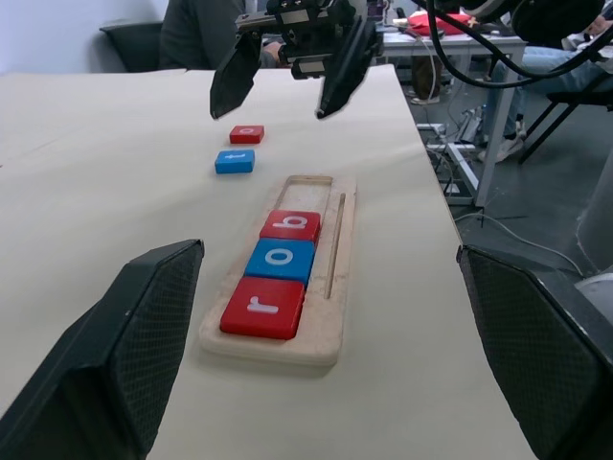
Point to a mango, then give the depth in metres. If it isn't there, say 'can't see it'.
can't see it
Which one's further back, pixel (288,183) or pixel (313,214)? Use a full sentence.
Given pixel (288,183) and pixel (313,214), the farther one from the lens is pixel (288,183).
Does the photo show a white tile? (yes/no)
No.
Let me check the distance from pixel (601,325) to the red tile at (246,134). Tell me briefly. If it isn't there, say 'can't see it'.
Straight-line distance, pixel (601,325) to the red tile at (246,134): 0.327 m.
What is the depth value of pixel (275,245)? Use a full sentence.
From the viewpoint of this photo, pixel (275,245) is 0.192 m away.
